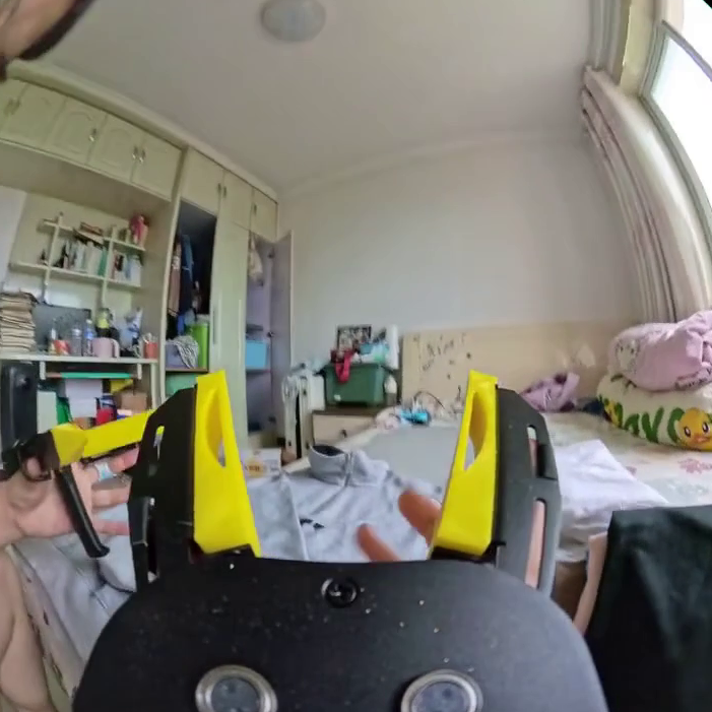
What's the length of the vector from point (553, 242) to point (197, 321)?
A: 6.8 m
B: 3.4 m
C: 4.8 m
B
What's the length of the vector from point (333, 157) to point (403, 250)?
A: 1.4 m
B: 2.2 m
C: 0.5 m
D: 0.9 m
A
What's the length of the vector from point (479, 189) to point (197, 300)?
A: 3.0 m
B: 0.5 m
C: 1.6 m
D: 0.9 m
A
What depth does the camera see point (197, 321) at?
A: 1.0 m
B: 0.7 m
C: 1.6 m
D: 2.4 m
D
Give me the range from the camera to point (553, 242).
A: 1.0 m
B: 2.1 m
B
